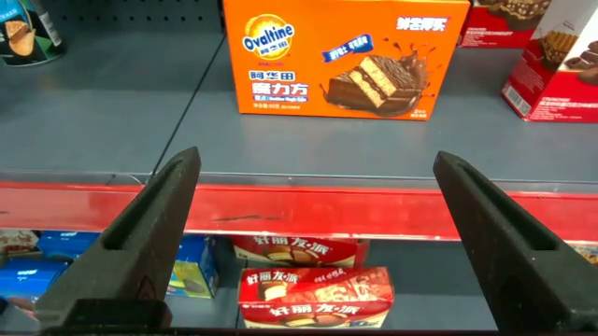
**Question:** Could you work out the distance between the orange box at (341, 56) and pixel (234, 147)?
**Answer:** 11.6 centimetres.

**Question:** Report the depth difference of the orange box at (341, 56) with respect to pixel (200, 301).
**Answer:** -30.2 centimetres.

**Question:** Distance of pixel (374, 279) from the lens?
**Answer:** 48.4 centimetres.

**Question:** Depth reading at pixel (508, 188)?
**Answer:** 22.6 centimetres.

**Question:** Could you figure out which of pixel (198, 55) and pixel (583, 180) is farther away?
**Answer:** Pixel (198, 55).

